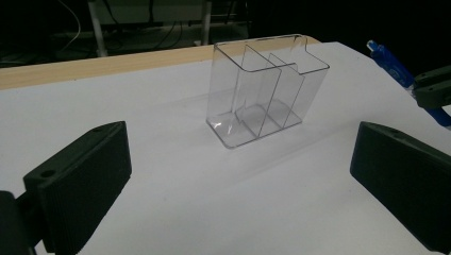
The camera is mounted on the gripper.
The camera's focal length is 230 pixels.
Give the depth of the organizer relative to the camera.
21.4 cm

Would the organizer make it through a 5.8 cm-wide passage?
no

